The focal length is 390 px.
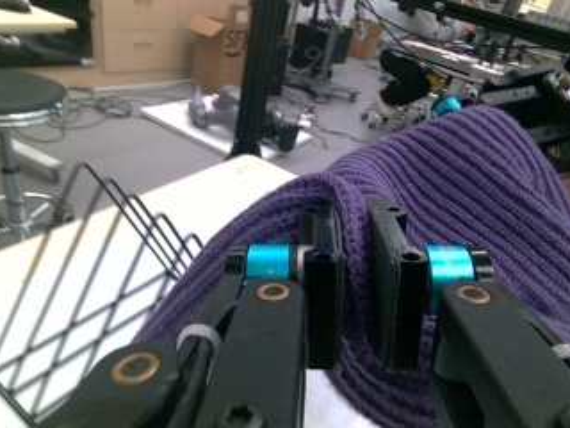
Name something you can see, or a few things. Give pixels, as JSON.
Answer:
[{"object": "black wire rack", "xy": [86, 268]}]

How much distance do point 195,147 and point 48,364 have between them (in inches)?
76.10

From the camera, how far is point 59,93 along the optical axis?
3.500 ft

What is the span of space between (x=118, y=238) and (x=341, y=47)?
3.565 metres

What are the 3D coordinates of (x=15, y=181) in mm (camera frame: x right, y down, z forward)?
(-775, -95, 1165)

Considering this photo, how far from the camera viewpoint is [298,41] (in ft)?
11.565

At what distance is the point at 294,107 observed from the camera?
311.8 centimetres

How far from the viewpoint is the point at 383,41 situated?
2.831m

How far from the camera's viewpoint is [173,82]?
3057mm

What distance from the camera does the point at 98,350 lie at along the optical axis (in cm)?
38.2

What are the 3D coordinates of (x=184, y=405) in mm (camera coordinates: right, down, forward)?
(-14, 27, 55)

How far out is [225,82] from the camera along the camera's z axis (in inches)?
113.39

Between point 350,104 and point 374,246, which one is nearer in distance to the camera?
point 374,246

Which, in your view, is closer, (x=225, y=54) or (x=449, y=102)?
(x=449, y=102)

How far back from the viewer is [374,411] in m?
0.095

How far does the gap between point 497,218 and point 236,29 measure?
293.2cm

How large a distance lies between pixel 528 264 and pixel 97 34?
9.549 feet

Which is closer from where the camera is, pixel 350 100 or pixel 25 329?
pixel 25 329
